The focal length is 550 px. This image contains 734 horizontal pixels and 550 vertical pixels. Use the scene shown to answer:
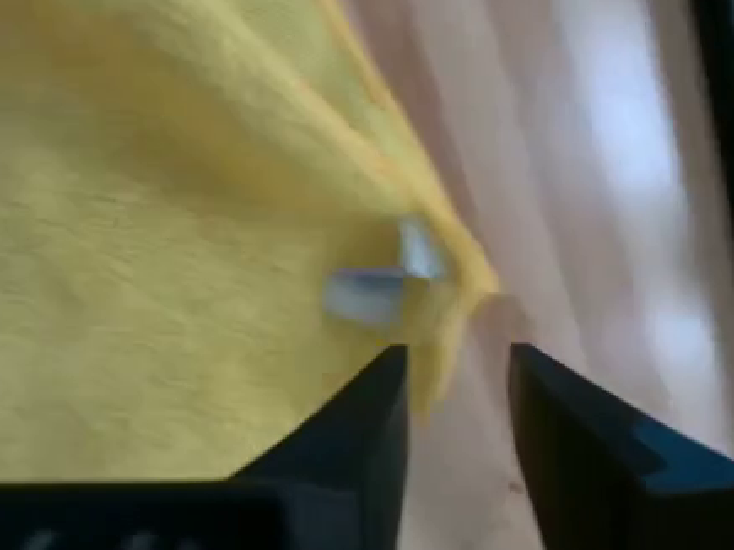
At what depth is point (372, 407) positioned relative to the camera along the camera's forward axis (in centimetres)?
7.7

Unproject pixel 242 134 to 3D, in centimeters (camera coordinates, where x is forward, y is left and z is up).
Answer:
(13.4, 3.0, 3.4)

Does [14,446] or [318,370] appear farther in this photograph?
[318,370]

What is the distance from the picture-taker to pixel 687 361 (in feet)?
0.761

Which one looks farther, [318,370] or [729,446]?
[729,446]

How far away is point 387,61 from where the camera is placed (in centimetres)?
15.8

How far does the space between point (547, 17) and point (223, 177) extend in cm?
12.5

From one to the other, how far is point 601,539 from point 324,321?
0.099m

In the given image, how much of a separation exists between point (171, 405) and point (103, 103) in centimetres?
7.2

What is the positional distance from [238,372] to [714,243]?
0.211 m

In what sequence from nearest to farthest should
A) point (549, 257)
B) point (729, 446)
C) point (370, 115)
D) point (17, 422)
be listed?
1. point (17, 422)
2. point (370, 115)
3. point (549, 257)
4. point (729, 446)

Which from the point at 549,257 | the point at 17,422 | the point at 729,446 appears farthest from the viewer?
the point at 729,446

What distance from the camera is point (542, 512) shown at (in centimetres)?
8.4

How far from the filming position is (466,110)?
0.172 meters

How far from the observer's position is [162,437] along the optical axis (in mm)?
137

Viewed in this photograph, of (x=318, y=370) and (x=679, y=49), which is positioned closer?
(x=318, y=370)

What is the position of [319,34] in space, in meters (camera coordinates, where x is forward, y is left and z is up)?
(0.146, 0.012, 0.064)

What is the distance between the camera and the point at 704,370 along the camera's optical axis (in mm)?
238

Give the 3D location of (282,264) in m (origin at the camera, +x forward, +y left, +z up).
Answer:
(0.146, 0.022, 0.003)

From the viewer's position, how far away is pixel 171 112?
130mm

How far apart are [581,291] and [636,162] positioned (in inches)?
2.22

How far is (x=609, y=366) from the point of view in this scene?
211mm

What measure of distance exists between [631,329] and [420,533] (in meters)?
0.115
